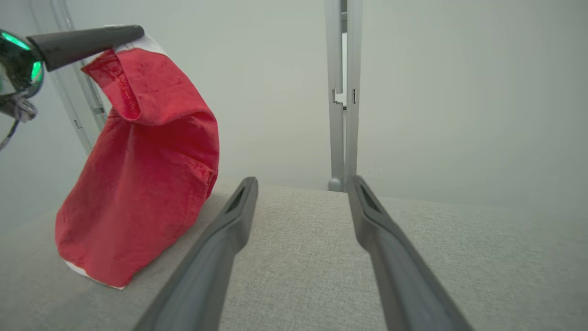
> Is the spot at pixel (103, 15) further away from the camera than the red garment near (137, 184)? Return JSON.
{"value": true}
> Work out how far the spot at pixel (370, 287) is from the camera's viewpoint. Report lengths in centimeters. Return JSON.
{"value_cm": 21.3}
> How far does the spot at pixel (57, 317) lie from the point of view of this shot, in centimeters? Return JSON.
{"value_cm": 21.3}
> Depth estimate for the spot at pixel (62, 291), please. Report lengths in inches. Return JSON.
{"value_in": 9.5}
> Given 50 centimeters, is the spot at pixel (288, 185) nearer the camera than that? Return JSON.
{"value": false}
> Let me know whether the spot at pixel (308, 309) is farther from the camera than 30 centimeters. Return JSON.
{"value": false}
